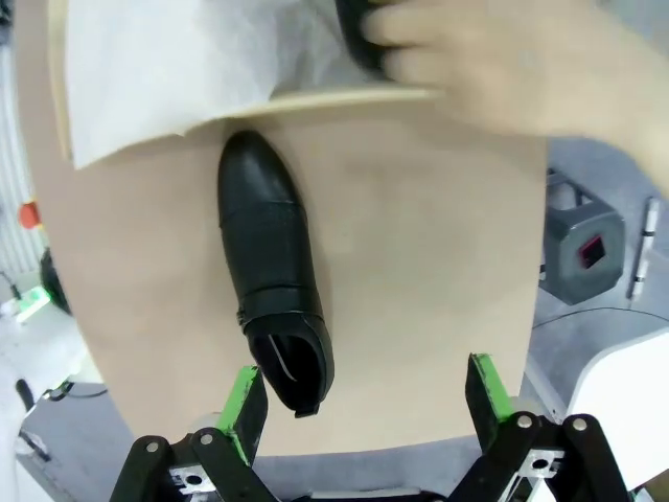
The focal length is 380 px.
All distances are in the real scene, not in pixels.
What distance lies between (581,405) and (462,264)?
340 mm

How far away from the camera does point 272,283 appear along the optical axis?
315 mm

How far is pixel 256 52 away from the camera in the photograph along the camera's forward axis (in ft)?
0.705

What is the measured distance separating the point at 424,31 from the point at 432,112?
0.169m

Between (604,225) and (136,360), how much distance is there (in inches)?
44.07

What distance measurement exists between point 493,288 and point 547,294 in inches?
47.37

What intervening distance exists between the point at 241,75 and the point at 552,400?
842 mm

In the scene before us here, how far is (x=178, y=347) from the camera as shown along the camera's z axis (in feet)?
1.451

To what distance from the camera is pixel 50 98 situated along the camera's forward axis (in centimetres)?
32.1

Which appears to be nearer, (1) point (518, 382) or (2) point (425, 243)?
(2) point (425, 243)

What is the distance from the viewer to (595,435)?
8.4cm

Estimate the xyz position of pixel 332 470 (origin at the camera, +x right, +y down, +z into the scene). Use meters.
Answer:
(0.000, 1.092, 1.773)

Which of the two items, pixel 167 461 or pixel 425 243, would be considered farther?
pixel 425 243

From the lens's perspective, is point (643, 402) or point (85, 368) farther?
point (85, 368)

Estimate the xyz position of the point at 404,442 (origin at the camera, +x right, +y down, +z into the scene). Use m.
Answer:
(0.104, 0.267, 0.505)

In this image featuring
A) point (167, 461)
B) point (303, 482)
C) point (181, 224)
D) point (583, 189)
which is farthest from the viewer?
point (303, 482)

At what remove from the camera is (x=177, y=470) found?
92 mm

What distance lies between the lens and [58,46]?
267mm

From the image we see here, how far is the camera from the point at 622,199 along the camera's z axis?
3.968 ft

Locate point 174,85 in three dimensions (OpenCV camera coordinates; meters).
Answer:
(-0.105, -0.116, 0.217)

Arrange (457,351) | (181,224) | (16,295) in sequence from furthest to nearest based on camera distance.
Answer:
1. (16,295)
2. (457,351)
3. (181,224)

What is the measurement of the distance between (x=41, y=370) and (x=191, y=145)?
44.7 cm

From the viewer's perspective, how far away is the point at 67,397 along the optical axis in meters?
1.720
